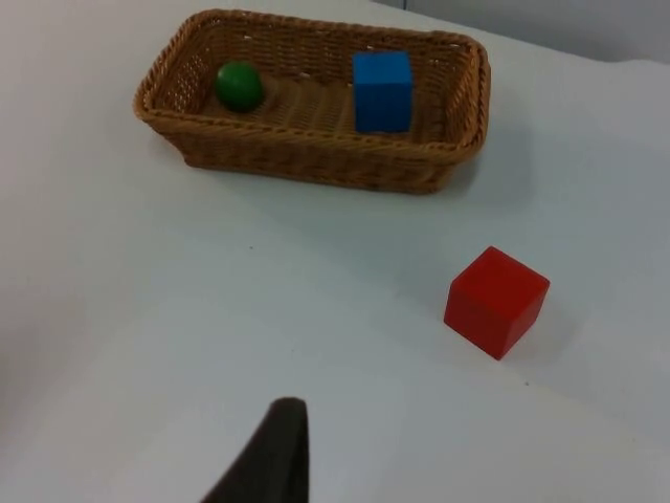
Q: what length is the basket
[millimetres] Format: JSON
A: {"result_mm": 295}
Q: Tell me the distance from the viewpoint to the basket. [millimetres] Format: JSON
A: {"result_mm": 536}
